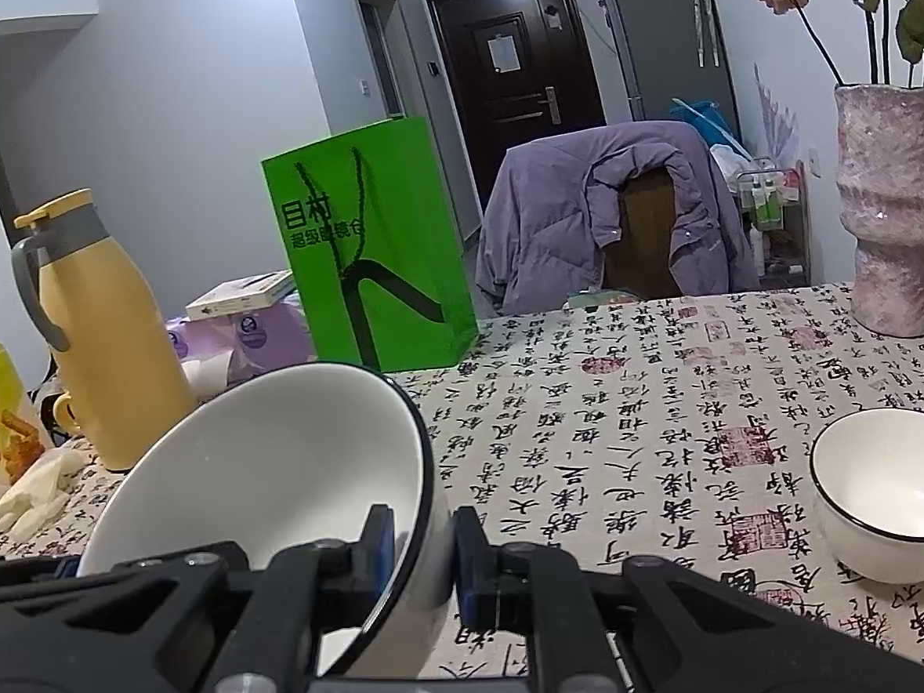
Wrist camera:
[request] Swinging the camera right or left would put the grey handle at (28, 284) closer to the centre of view. Which is it?
[reply] left
[request] If the arm adds an item to the left end of the row formed by the vase and the grey handle, which one does it go next to, the grey handle or the vase?
[reply] the grey handle
[request] Sweeping sideways from the photo's centre, which direction gets you to the vase before you hit the edge, left or right?
[reply] right
